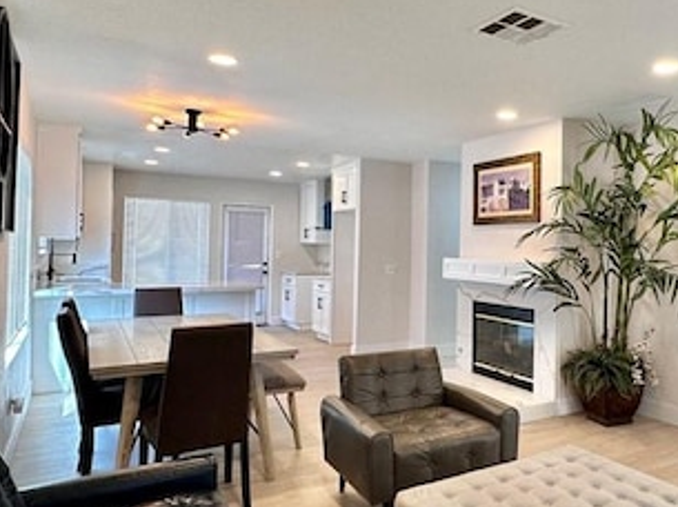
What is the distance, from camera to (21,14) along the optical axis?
312 cm

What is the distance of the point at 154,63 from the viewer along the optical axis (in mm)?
3757

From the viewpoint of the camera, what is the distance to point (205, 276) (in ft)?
33.5

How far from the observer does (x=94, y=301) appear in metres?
6.63

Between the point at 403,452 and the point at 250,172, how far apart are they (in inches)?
279

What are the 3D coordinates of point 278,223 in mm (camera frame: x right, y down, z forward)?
(-912, -553, 10454)

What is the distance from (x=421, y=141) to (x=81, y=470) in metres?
3.89

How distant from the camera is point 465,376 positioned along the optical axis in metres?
5.32

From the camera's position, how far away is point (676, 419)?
3.87 meters

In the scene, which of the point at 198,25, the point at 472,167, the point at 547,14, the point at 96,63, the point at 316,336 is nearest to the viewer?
the point at 547,14

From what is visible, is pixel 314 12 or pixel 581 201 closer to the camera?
pixel 314 12

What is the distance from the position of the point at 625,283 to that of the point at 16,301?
4502 mm

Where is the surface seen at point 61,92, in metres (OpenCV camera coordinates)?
(-1.94, -1.20, 4.71)

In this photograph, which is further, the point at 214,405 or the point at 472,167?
the point at 472,167

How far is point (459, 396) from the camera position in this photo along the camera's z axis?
3124 mm

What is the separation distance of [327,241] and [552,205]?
5.56 meters

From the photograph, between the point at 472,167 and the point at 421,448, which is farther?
the point at 472,167

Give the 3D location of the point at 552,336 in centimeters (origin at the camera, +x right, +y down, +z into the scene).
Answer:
(180, 70, 435)

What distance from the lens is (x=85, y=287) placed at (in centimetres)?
672

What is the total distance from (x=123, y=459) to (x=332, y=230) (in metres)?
5.30

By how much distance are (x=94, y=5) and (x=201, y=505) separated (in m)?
2.27

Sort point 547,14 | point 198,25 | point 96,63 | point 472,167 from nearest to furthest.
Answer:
point 547,14 < point 198,25 < point 96,63 < point 472,167

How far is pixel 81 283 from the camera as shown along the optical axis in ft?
23.4
